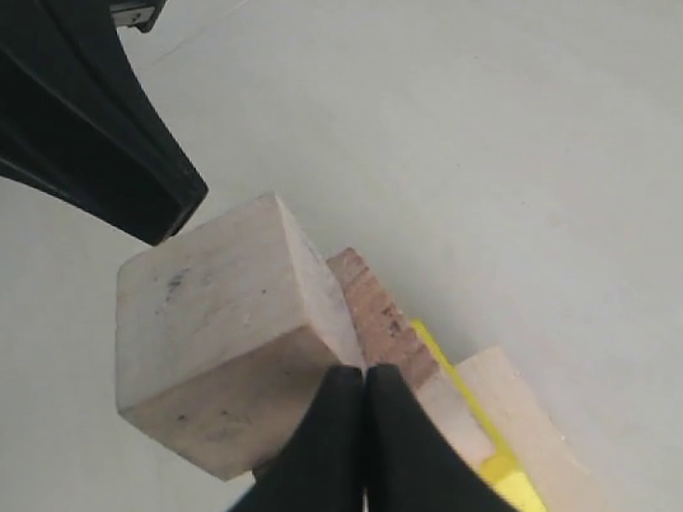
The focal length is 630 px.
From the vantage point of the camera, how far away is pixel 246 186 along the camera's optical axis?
0.540m

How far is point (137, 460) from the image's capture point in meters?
0.410

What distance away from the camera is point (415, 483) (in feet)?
0.256

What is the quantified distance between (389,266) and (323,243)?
6.2 centimetres

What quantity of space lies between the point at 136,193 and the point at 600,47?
40.6 centimetres

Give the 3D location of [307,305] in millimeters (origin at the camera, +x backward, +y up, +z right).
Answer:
(-116, -9, -6)

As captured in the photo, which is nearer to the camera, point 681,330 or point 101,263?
point 681,330

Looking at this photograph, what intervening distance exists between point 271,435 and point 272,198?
4.9 centimetres

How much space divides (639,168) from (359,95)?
0.255 metres

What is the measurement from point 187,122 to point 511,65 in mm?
332

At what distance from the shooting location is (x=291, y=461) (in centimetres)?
8.4

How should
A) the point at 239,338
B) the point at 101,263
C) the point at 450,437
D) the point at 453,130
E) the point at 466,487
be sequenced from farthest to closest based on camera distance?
the point at 101,263 → the point at 453,130 → the point at 450,437 → the point at 239,338 → the point at 466,487

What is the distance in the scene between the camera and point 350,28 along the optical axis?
2.068ft

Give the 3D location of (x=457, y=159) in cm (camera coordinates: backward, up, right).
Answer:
(-45.5, 7.1, 8.5)

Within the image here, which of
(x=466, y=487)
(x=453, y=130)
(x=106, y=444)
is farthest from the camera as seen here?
(x=453, y=130)

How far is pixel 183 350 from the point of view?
120 mm

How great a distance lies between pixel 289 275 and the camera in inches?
4.73

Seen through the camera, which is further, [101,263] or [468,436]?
[101,263]

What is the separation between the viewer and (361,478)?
0.099m

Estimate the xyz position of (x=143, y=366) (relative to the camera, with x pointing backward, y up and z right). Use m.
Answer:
(-0.121, -0.021, -0.038)

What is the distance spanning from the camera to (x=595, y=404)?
1.022ft

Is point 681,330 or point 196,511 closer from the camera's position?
point 681,330

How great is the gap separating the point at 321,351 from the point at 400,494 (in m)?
0.046
